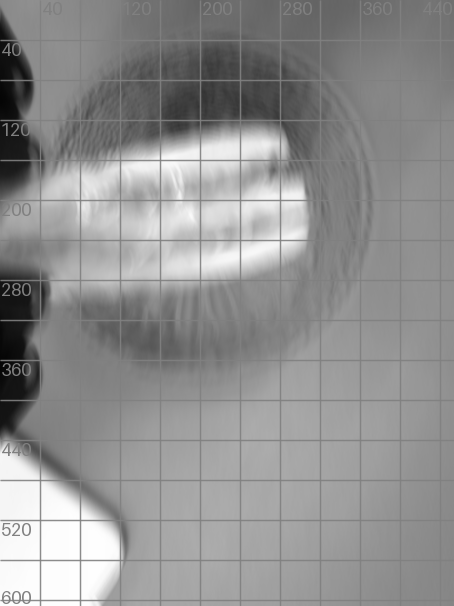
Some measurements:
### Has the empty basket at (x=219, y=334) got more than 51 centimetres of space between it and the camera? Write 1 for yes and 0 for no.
0

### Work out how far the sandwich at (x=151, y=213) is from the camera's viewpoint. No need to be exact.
13 centimetres

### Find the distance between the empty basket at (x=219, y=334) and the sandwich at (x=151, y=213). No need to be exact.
27 centimetres

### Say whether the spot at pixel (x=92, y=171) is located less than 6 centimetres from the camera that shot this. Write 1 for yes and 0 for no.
0

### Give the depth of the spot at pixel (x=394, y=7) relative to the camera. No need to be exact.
39 centimetres

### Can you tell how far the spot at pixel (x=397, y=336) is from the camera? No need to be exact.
38 centimetres

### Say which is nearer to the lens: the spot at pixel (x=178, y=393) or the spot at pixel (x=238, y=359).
The spot at pixel (x=238, y=359)

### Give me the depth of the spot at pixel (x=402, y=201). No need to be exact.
39 centimetres

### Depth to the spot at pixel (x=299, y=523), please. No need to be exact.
39 centimetres

